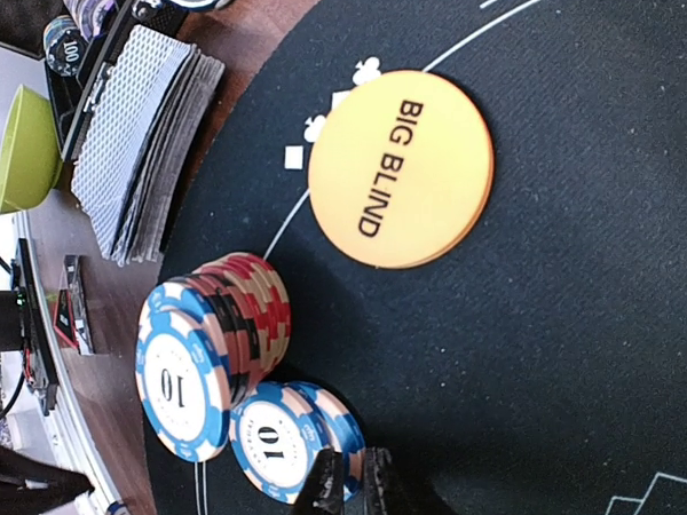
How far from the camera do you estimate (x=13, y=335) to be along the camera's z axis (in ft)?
0.92

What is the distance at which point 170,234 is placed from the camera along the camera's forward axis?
0.495 feet

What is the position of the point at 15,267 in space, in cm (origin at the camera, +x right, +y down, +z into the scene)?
(-38.6, 1.2, 34.5)

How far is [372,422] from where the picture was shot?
0.309 ft

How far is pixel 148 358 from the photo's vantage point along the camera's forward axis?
9.4 cm

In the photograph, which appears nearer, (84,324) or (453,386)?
(453,386)

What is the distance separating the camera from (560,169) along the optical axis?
72mm

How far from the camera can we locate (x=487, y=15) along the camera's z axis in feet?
0.26

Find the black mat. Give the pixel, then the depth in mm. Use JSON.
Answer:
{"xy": [570, 329], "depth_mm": 70}

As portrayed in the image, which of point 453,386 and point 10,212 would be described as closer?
point 453,386

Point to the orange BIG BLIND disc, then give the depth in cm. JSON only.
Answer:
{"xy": [402, 168], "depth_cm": 8.8}

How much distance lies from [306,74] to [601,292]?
10.0cm

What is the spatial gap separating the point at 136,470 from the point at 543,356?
0.22 meters

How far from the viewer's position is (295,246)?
0.360 ft

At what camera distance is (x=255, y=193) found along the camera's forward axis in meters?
0.12

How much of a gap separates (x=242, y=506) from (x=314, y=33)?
16.8 cm

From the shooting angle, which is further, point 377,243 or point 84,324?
point 84,324

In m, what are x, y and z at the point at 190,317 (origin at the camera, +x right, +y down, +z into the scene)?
(-0.036, 0.014, 0.086)

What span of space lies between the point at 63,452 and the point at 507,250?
393mm
